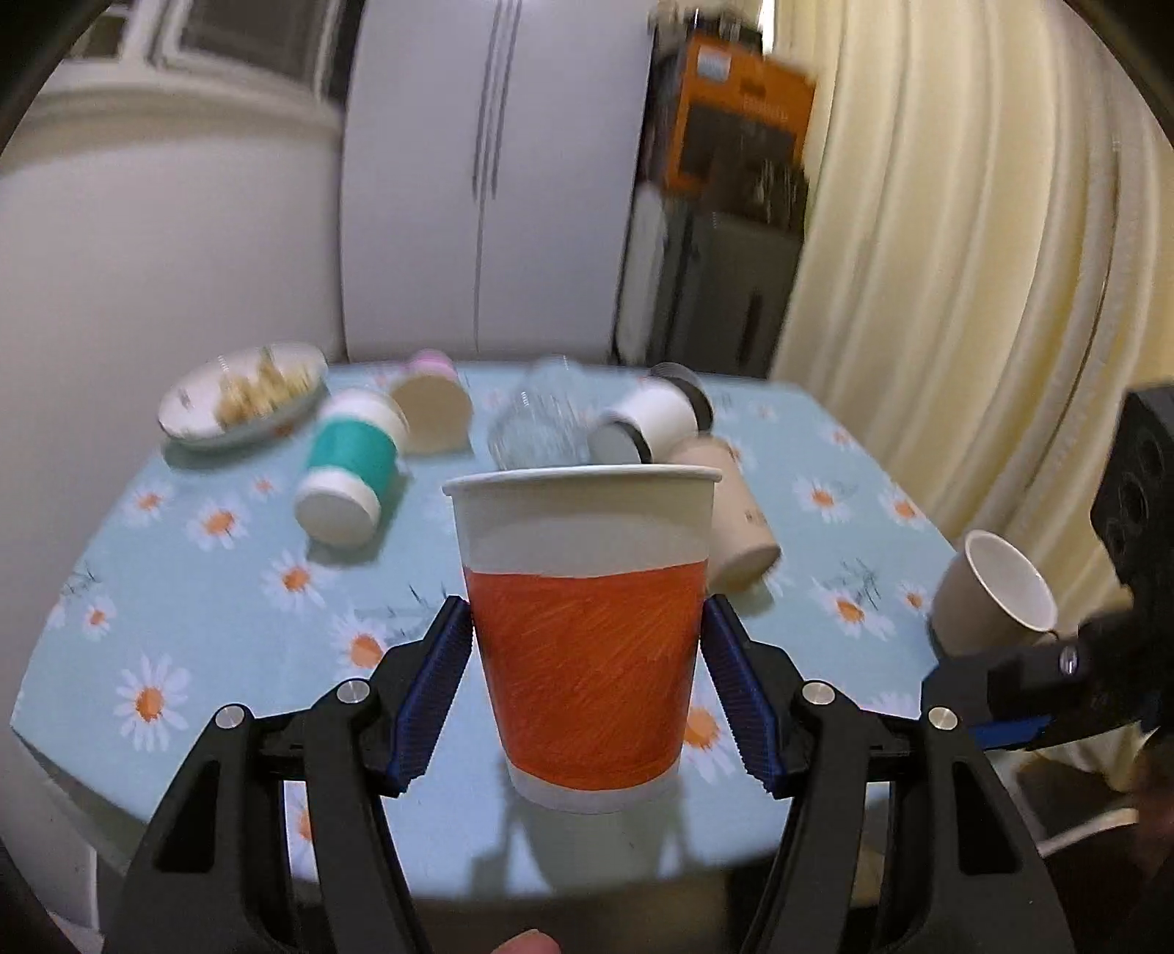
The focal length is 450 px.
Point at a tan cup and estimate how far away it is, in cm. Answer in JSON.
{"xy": [743, 548], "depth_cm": 24.5}
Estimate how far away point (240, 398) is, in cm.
34.5
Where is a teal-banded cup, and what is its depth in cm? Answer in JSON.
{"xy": [340, 498], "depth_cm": 23.9}
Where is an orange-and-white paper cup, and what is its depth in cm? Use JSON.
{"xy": [585, 564], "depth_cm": 9.4}
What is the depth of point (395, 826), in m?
0.142
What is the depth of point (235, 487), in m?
0.295
